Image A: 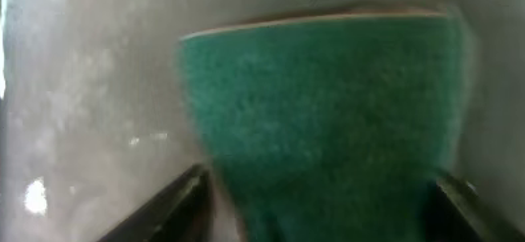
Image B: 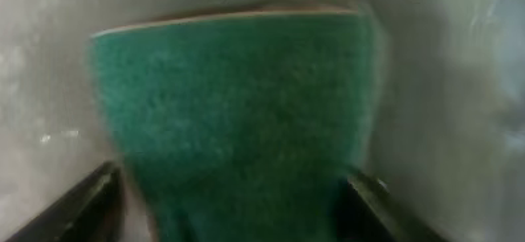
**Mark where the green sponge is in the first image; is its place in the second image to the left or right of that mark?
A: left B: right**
A: left

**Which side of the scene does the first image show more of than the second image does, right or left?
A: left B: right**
A: left

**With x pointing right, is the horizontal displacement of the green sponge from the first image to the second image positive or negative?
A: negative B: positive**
A: negative

